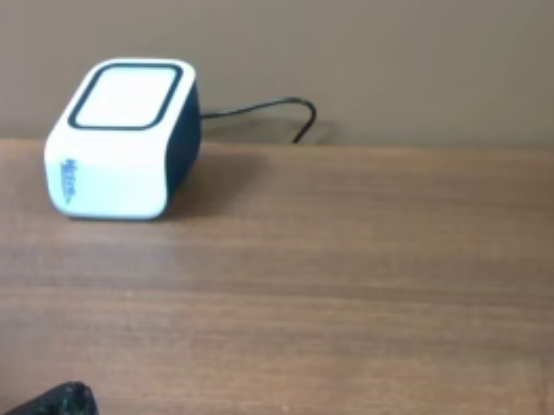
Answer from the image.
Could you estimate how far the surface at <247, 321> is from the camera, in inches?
17 in
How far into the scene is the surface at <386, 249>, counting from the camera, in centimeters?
47 cm
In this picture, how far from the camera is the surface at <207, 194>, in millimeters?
568 mm
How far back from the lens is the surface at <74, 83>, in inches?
27 in
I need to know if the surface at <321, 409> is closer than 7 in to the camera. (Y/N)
N
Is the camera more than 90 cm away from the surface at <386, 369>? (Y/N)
N
